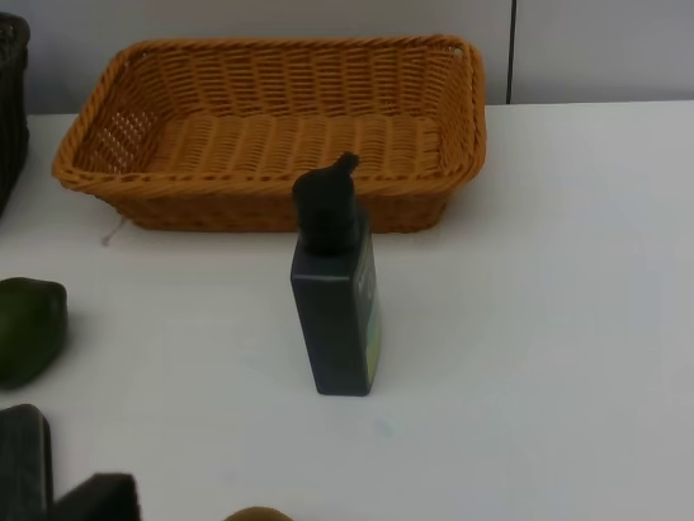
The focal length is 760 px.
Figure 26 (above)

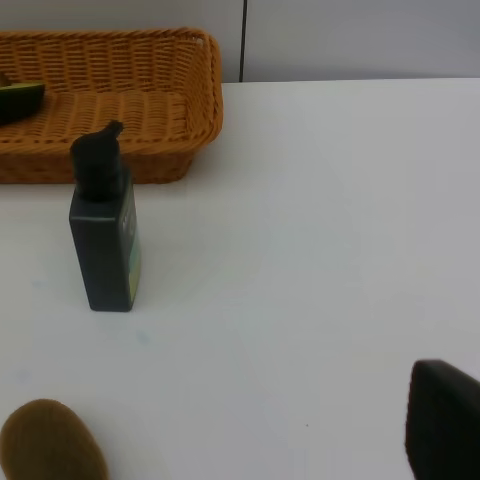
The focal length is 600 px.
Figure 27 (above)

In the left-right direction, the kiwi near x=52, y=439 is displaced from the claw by 6.6 centimeters to the left.
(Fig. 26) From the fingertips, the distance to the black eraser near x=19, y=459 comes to 37.2 centimeters.
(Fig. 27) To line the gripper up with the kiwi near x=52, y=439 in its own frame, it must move 16.9 centimeters down.
